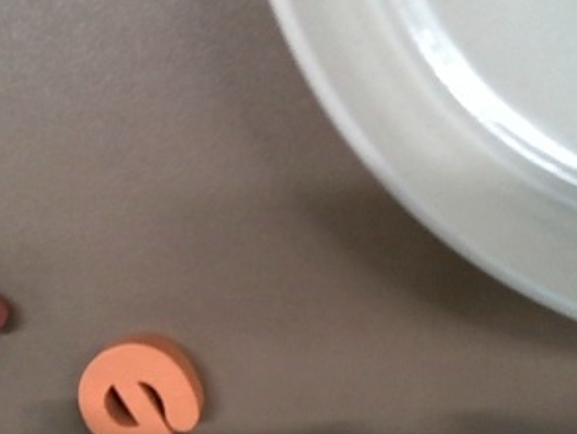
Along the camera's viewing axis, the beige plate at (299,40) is 13 centimetres out.
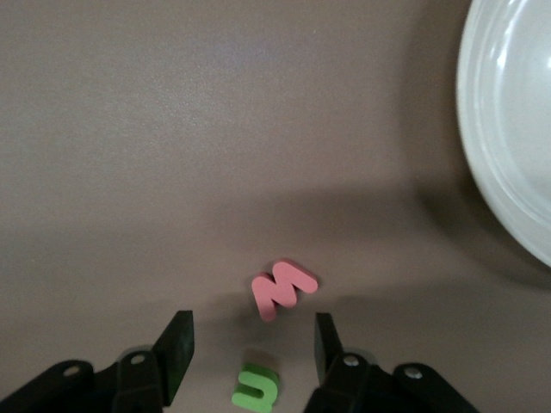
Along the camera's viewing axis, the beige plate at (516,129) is 16 centimetres out.
